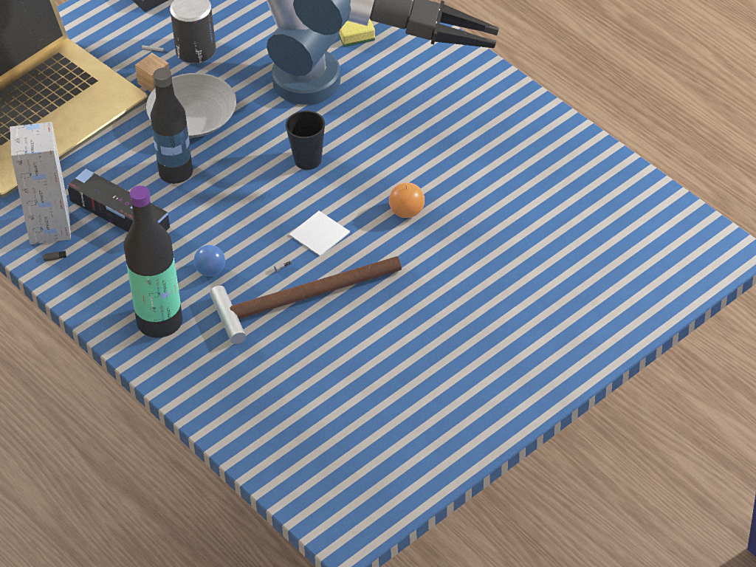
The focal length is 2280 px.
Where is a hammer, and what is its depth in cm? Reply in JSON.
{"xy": [292, 294], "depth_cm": 374.7}
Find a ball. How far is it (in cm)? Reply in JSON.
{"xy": [209, 260], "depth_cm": 377.3}
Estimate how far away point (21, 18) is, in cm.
411.9
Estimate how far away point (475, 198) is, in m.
3.910
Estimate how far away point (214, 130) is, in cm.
399.8
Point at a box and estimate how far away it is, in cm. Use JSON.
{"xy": [40, 182], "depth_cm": 376.8}
